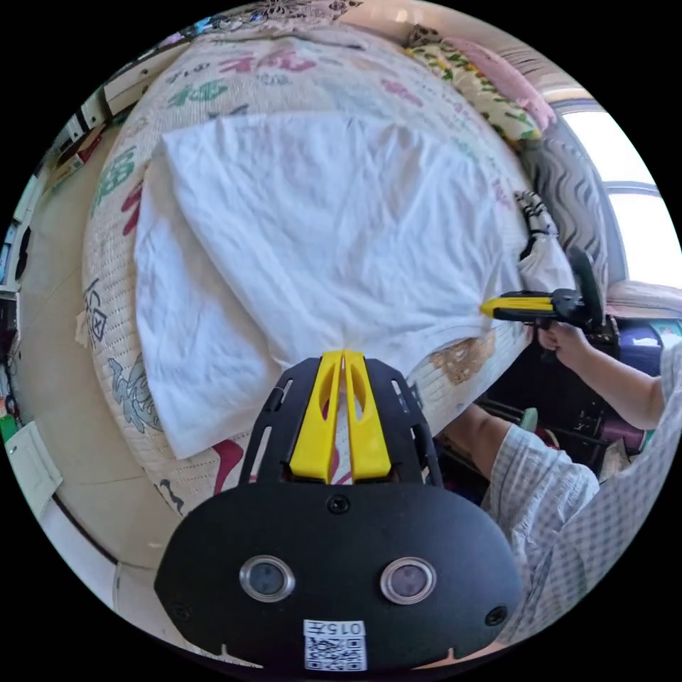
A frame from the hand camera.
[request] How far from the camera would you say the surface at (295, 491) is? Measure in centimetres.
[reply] ~4.8 centimetres.
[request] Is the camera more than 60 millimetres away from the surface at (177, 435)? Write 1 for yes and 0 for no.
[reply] 1
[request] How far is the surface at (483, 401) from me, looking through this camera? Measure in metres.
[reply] ~0.724 metres.
